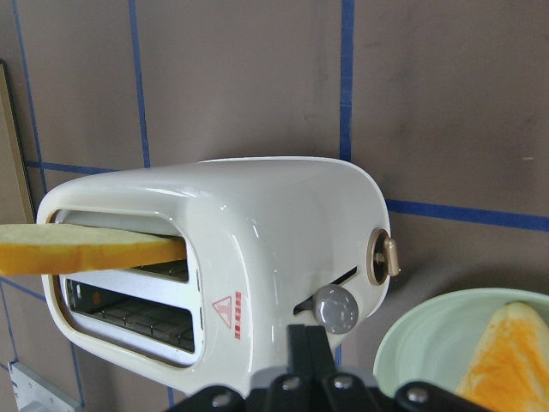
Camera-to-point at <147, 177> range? The point at <147, 177> sits about 9 in away.
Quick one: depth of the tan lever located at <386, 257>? Maybe 11 in.
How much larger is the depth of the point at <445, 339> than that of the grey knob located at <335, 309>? Around 5 in, I think.
